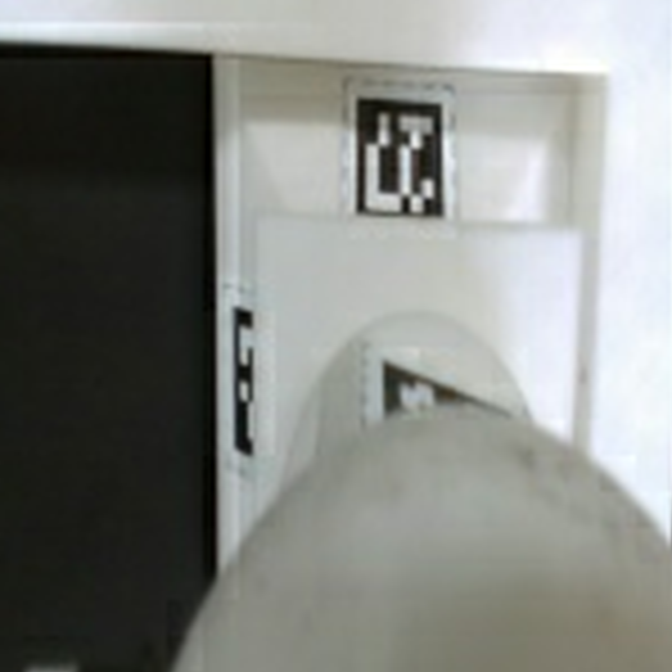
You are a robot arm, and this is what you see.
(1) How far is the surface at (x=200, y=367) from where the picture was taken?
A. 0.190 metres
B. 0.297 metres
C. 0.122 metres
D. 0.464 metres
Solution: A
(2) Find which of the surface at (x=11, y=105) and the surface at (x=399, y=290) lies farther from the camera.
A. the surface at (x=11, y=105)
B. the surface at (x=399, y=290)
Solution: A
(3) Estimate depth: the surface at (x=2, y=218).
A. 0.090 metres
B. 0.021 metres
C. 0.186 metres
D. 0.044 metres
Solution: C
(4) Depth of the surface at (x=124, y=304) from the viewer?
A. 0.542 metres
B. 0.189 metres
C. 0.919 metres
D. 0.320 metres
Solution: B
(5) Give the depth of the surface at (x=178, y=96) relative to the camera.
A. 1.686 metres
B. 0.183 metres
C. 0.805 metres
D. 0.384 metres
Solution: B
